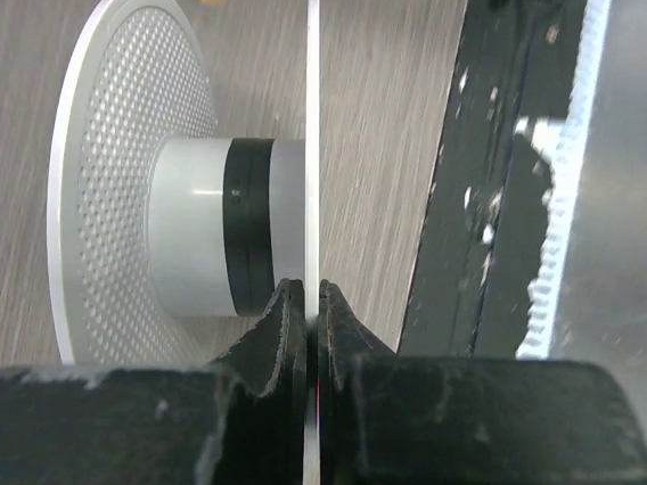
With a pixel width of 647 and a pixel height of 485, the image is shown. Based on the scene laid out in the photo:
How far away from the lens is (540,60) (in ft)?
1.212

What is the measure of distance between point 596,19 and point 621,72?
50 mm

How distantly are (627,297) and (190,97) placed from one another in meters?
0.383

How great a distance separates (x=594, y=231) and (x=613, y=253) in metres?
0.026

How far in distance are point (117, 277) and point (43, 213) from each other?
7.59 inches

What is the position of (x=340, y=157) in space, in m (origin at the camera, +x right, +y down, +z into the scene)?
(0.012, -0.064, 0.336)

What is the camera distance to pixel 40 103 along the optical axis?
29.5cm

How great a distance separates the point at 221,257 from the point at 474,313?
0.241 m

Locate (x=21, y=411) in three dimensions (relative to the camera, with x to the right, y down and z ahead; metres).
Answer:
(-0.022, 0.012, 0.032)

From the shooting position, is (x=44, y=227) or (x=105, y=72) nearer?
(x=105, y=72)

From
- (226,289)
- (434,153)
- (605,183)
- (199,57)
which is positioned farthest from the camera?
(605,183)

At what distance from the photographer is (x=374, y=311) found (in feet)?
1.113

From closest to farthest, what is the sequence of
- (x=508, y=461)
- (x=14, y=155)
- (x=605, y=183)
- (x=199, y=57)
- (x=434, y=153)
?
(x=508, y=461) → (x=199, y=57) → (x=14, y=155) → (x=434, y=153) → (x=605, y=183)

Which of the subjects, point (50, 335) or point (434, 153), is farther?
point (434, 153)

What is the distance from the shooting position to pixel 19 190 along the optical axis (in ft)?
0.957

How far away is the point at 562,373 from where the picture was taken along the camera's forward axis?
0.115 feet

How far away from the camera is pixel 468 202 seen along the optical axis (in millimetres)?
356

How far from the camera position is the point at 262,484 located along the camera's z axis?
0.060 meters

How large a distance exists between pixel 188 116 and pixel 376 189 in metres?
0.170

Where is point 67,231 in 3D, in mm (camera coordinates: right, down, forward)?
(-68, -3, 118)

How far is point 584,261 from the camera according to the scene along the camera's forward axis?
1.226 ft

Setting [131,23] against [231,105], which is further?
[231,105]

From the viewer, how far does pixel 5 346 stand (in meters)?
0.288
